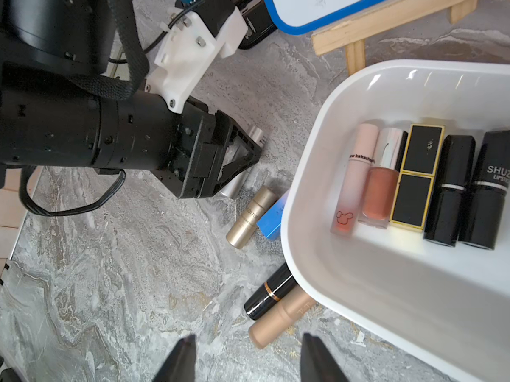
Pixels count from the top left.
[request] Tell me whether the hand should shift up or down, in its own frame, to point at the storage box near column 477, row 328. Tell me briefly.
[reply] It's down in the gripper's frame.
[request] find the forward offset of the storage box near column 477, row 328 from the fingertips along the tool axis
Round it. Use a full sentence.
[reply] Depth-wise, along the approach, the storage box near column 477, row 328 lies in front of the fingers by 0.07 meters.
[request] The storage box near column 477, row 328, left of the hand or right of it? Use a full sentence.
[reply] Relative to the end effector, the storage box near column 477, row 328 falls on the right.
